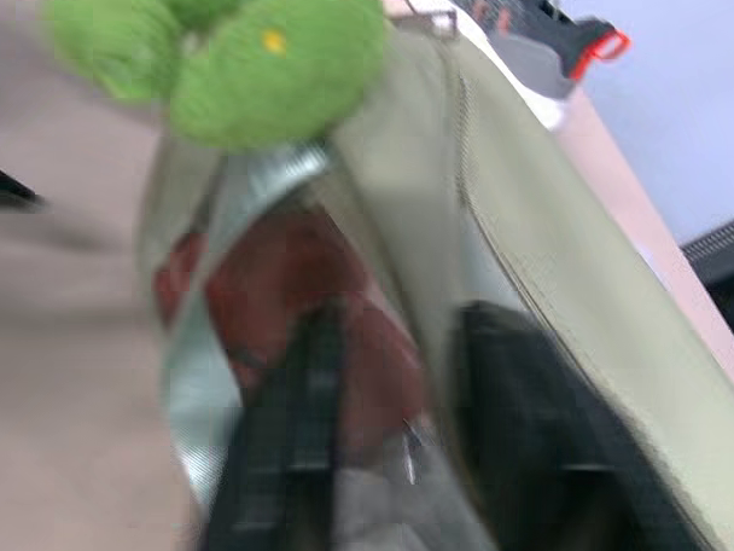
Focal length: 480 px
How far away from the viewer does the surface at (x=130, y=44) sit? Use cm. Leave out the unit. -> 7.9
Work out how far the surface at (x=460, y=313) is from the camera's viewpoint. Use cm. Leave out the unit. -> 9.1
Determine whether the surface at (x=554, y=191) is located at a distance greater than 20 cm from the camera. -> Nope.
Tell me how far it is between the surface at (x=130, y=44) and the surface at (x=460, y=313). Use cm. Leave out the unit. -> 7.5
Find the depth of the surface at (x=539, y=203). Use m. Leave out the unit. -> 0.123
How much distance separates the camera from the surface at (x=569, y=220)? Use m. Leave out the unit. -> 0.120
